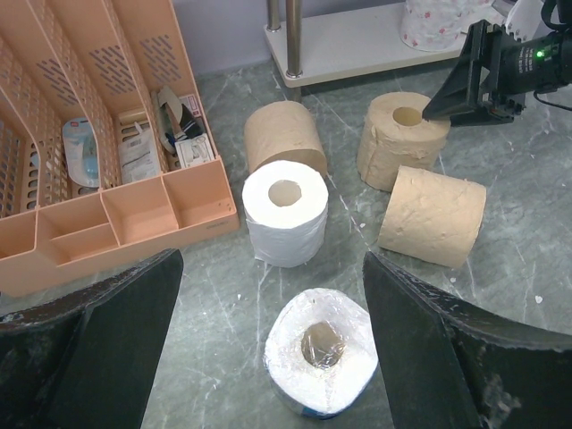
If the items were listed from top to bottom as they appear in the image, would the plain white roll at (316, 392) come before the tan roll at (398, 138)?
(1) no
(2) yes
(1)

Which gripper side, right or left, should face the tan roll at (398, 138) for a sideways push, as the camera sees it?
(1) left
(2) right
(2)

Taking the gripper as zero, is the tan roll at (398, 138)'s sideways error toward the camera's right or left?
(1) left
(2) right
(2)

Suppose someone insists the tan roll at (398, 138) is not farther from the camera than the plain white roll at (316, 392). Are they wrong or right?
(1) wrong
(2) right
(1)

